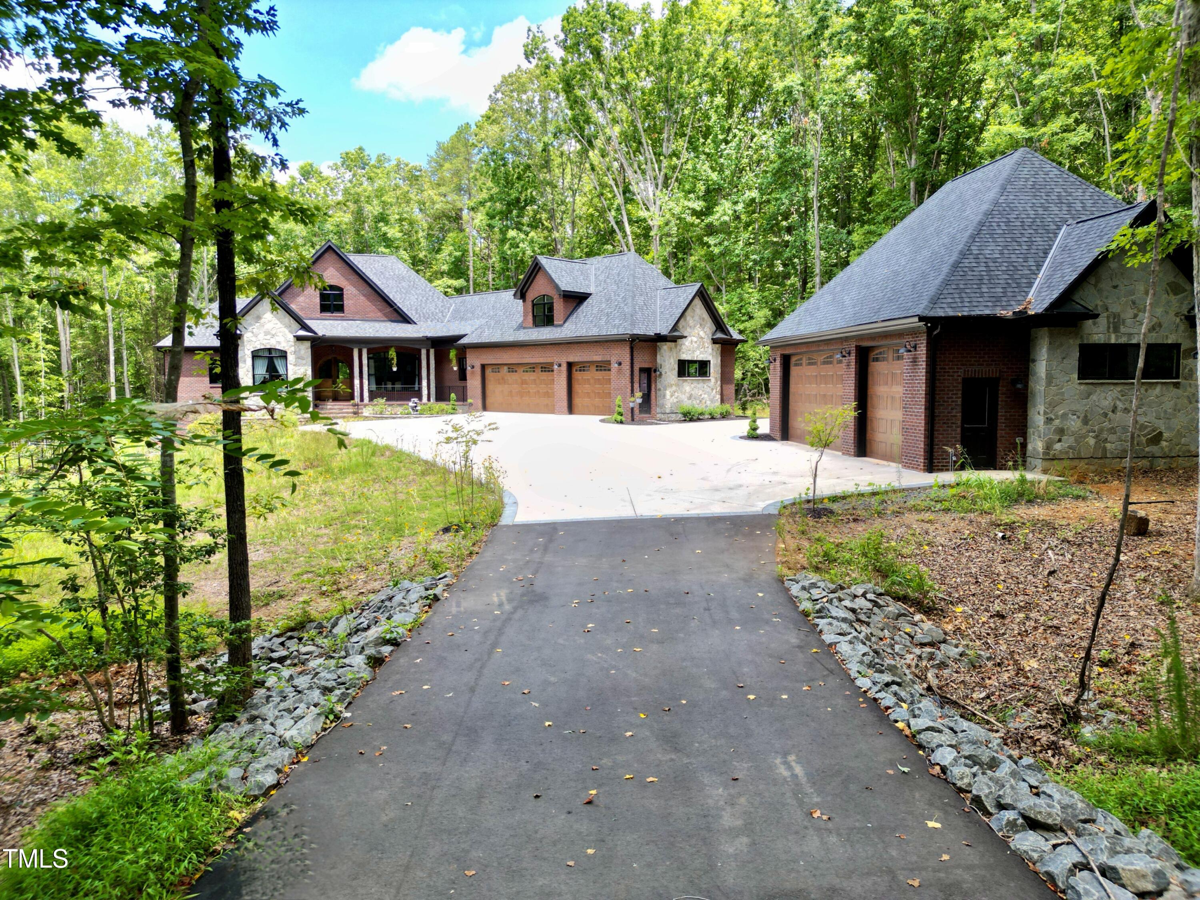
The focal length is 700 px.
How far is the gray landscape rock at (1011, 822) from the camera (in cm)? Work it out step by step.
Edges: (995, 832), (1021, 814)
Real span ≈ 15.6 cm
Span in pixels = sqrt((1021 - 995)^2 + (832 - 814)^2) = 32 px
Distance from the camera = focal length * real span / span in pixels = 700 * 15.6 / 32 = 341.2 cm
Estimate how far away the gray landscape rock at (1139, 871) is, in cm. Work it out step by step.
Edges: (1106, 876), (1166, 870)
Real span ≈ 26.3 cm
Span in pixels = sqrt((1166 - 1106)^2 + (876 - 870)^2) = 60 px
Distance from the camera = focal length * real span / span in pixels = 700 * 26.3 / 60 = 306.8 cm
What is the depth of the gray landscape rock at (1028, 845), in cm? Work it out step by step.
Edges: (1015, 834), (1045, 856)
Real span ≈ 18.0 cm
Span in pixels = sqrt((1045 - 1015)^2 + (856 - 834)^2) = 37 px
Distance from the camera = focal length * real span / span in pixels = 700 * 18.0 / 37 = 340.5 cm
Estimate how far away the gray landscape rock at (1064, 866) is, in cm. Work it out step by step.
Edges: (1076, 847), (1047, 880)
Real span ≈ 20.6 cm
Span in pixels = sqrt((1076 - 1047)^2 + (880 - 847)^2) = 44 px
Distance from the camera = focal length * real span / span in pixels = 700 * 20.6 / 44 = 327.7 cm
